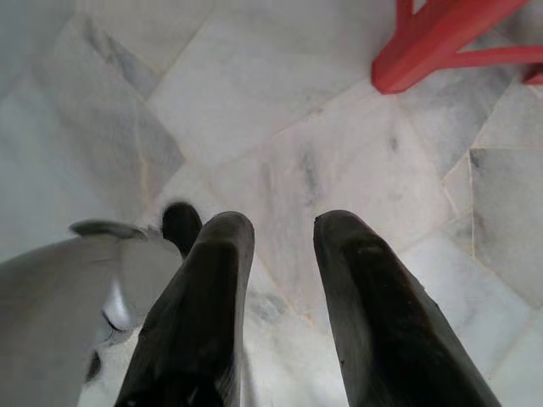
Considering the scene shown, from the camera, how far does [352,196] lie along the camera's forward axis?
656 millimetres

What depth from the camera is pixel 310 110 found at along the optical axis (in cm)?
64.6

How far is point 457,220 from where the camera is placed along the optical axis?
0.667 m

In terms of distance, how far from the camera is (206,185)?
0.646 metres

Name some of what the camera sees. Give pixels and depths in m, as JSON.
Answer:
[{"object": "red stool", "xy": [441, 43], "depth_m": 0.461}]

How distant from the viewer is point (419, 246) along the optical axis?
2.185 feet

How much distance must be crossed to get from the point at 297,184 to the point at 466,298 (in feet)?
1.333

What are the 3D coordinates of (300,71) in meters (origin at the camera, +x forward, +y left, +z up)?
(0.642, -0.057, 0.237)

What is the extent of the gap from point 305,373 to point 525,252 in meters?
0.497

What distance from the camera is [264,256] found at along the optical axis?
655 millimetres

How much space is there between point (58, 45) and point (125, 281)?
1.877ft

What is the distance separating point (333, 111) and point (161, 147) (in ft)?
1.077

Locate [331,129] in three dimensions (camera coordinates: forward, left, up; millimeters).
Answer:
(649, -115, 131)

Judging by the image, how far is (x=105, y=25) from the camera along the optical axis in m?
0.629

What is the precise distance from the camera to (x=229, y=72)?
2.093ft
